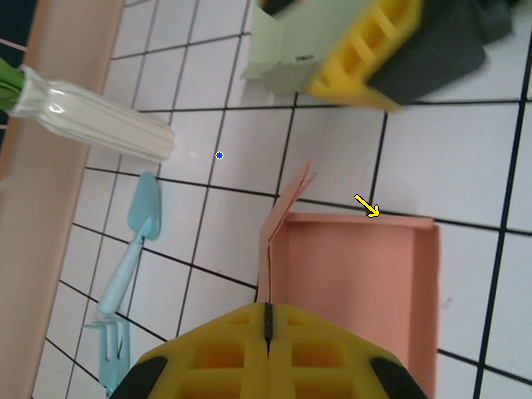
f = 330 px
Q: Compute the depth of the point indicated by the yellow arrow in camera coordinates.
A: 292 mm.
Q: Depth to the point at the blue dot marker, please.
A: Estimated at 408 mm.
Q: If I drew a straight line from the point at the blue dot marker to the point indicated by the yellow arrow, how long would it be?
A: About 207 mm, straight-line.
